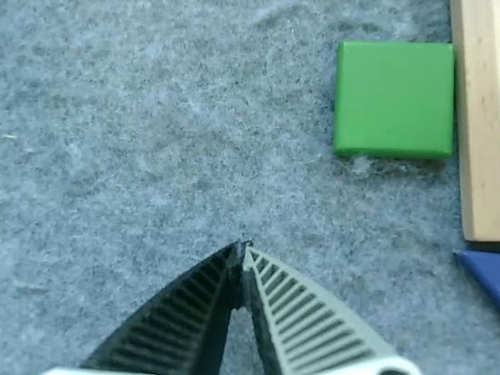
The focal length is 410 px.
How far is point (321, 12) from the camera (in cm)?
13.6
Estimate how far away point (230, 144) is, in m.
0.135
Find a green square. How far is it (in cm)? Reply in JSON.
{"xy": [394, 98], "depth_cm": 12.4}
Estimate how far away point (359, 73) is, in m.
0.125
